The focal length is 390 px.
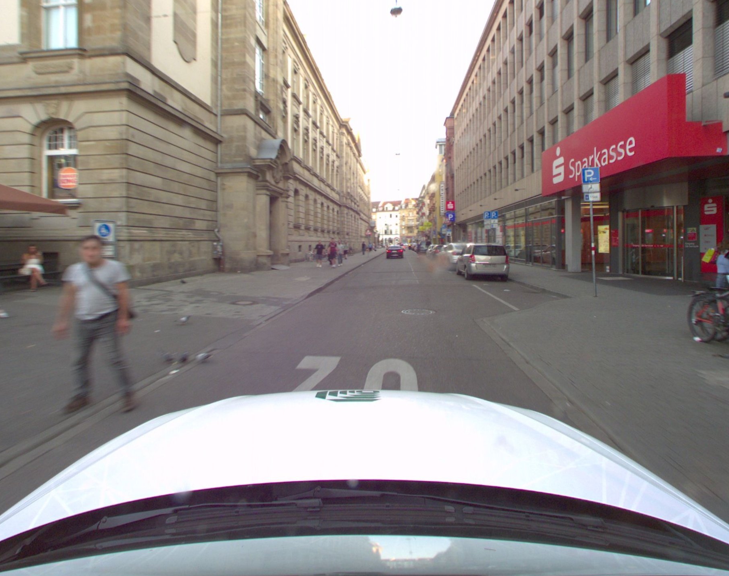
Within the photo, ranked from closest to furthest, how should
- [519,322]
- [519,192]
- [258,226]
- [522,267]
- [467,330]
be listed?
[467,330]
[519,322]
[258,226]
[522,267]
[519,192]

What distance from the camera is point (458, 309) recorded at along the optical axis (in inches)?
367

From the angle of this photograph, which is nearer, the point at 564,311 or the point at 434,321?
the point at 434,321

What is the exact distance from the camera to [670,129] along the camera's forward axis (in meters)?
9.53

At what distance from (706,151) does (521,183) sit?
50.1 feet

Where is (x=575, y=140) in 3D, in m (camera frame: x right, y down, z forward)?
(7.71, -5.39, 14.36)

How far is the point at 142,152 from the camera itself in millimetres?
12668

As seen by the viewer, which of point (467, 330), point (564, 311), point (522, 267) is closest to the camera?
point (467, 330)

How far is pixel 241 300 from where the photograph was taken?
1078 cm

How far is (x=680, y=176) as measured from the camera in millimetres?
12742

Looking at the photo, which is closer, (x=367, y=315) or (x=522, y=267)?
(x=367, y=315)

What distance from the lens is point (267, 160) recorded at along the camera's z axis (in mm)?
18627

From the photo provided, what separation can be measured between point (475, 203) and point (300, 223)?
728 inches

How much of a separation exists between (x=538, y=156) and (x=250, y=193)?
51.7 feet

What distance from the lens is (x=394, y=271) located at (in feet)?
71.5

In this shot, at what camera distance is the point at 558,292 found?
1223 cm

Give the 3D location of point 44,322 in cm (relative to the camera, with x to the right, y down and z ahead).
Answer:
(-612, 64, 724)

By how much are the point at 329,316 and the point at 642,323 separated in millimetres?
5755

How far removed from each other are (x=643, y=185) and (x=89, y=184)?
19.5m

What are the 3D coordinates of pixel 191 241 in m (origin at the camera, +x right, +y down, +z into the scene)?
(-7.13, -1.88, 15.52)

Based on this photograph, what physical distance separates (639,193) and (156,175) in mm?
17959

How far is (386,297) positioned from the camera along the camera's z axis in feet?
38.0

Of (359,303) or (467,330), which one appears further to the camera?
(359,303)
